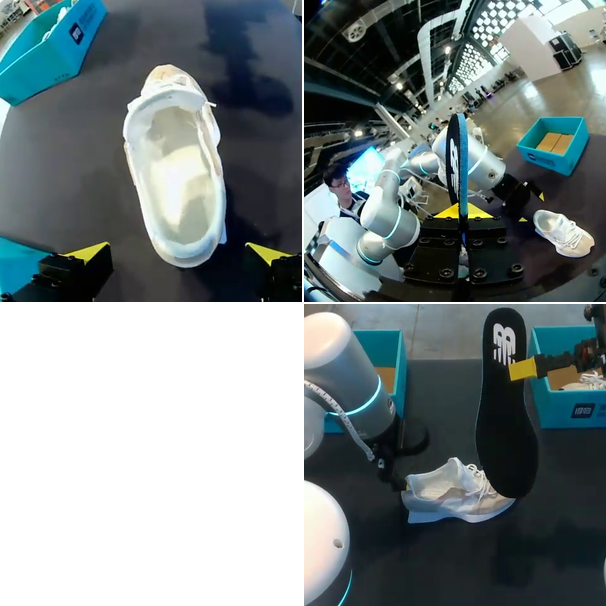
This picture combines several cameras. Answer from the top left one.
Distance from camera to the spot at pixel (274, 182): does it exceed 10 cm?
yep

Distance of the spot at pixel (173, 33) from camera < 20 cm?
nope

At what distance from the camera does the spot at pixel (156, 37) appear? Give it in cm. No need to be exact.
40

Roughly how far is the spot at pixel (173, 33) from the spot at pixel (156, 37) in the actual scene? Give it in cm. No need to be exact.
4

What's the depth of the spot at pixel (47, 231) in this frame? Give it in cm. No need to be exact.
30

